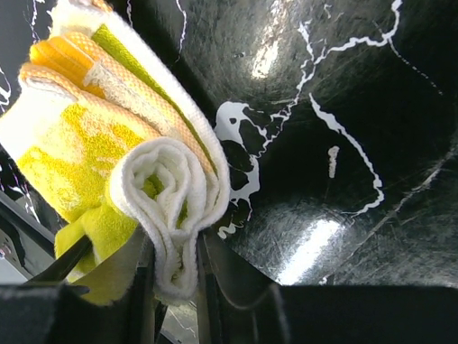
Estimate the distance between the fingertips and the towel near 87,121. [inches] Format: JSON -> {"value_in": 2.1}
